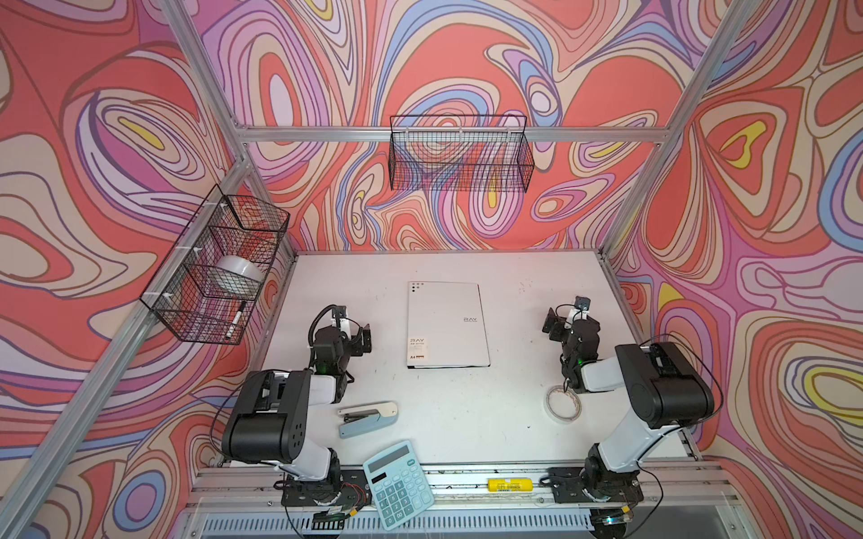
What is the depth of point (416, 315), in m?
1.036
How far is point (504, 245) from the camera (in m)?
1.266
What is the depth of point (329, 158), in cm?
99.4
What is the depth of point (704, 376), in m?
0.827
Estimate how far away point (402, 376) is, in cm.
92.3
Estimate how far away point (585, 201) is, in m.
1.131
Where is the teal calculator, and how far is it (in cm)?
(400, 489), 72.6 cm
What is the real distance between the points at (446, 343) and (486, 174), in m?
0.546
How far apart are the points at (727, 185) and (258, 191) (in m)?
1.260
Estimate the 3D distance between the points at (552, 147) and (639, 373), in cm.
72.8
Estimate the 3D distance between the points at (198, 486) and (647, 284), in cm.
132.9
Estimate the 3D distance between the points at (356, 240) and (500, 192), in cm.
54.9
